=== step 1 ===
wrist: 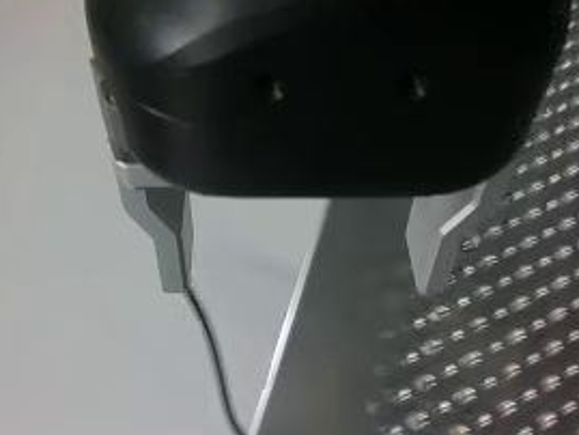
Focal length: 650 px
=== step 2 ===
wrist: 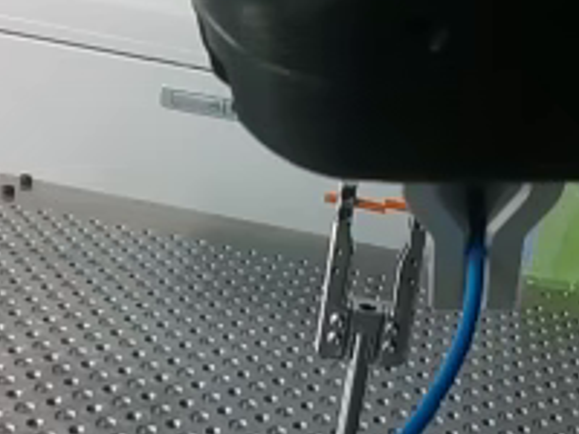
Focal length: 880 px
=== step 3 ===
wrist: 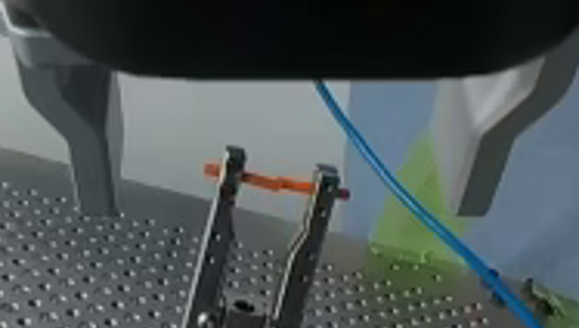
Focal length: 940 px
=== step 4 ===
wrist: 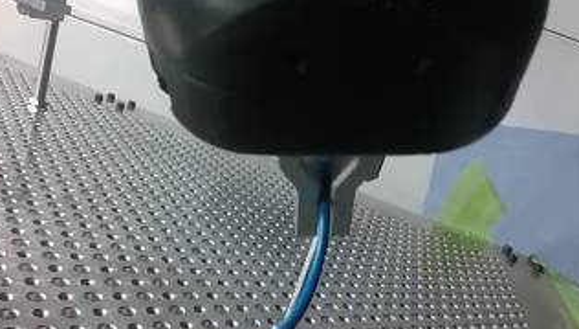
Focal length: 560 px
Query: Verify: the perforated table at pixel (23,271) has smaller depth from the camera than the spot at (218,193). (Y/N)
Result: Y
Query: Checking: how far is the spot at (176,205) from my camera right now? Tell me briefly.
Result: The spot at (176,205) sits about 0.453m away.
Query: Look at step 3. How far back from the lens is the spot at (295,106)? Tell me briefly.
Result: Roughly 1.119m.
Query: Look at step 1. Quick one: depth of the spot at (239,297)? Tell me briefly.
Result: Roughly 0.345m.
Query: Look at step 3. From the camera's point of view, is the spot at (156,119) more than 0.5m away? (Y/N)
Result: Y
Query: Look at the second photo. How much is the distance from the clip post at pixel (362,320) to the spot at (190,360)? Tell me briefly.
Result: It's about 0.223m.
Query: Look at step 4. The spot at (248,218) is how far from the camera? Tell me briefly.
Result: Its depth is about 0.476m.
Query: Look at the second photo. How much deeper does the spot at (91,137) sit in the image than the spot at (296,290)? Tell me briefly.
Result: The spot at (91,137) sits 0.619m further back.
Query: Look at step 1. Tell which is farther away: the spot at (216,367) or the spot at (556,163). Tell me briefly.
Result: The spot at (556,163) sits farther back.
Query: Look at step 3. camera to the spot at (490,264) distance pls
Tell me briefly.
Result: Close to 0.867m.
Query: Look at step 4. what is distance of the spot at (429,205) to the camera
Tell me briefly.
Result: Around 0.985m.
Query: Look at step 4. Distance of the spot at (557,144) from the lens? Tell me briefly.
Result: The depth is 1.051m.
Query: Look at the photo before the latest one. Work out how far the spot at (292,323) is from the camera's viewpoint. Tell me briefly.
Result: I'd say 0.261m.
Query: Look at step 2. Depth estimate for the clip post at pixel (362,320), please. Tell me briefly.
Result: The depth is 0.303m.
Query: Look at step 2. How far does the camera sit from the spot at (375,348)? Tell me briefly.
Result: 0.307m from the camera.
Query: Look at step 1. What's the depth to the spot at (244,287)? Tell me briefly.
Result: It's about 0.349m away.
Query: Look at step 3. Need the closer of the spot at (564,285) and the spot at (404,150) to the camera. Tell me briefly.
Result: The spot at (564,285) is the nearer one.
